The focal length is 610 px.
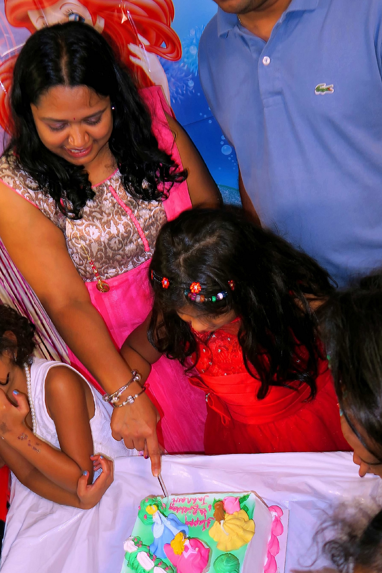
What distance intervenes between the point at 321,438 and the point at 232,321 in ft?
1.38

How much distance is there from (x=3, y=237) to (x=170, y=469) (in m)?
0.79

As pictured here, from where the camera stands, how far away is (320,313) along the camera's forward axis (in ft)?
3.98

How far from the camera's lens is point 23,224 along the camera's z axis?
1667 mm

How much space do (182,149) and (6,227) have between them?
0.55m

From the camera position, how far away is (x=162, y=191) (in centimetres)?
174

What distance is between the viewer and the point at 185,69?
1814 millimetres

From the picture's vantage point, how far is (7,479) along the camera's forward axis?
153cm

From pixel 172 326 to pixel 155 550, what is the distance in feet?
2.07

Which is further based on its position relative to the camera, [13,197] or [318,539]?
[13,197]

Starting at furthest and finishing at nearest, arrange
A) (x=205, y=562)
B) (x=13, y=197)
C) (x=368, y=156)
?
(x=13, y=197) → (x=368, y=156) → (x=205, y=562)

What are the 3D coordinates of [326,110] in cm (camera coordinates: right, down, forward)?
(30, -39, 136)

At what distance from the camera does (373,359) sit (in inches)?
38.7

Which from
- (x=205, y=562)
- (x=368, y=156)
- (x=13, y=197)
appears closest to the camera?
(x=205, y=562)

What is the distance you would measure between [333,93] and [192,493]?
0.91 meters

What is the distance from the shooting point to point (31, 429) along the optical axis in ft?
5.51

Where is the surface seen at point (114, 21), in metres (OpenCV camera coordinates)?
(-0.23, -0.78, 1.80)

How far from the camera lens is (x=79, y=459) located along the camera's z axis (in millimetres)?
1566

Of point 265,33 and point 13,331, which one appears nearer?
point 265,33

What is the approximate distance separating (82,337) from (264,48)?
90 cm

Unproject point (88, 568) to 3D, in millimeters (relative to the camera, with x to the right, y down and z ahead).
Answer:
(-209, 573, 1246)

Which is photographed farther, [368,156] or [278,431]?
[278,431]

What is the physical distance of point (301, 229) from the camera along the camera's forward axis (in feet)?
5.11
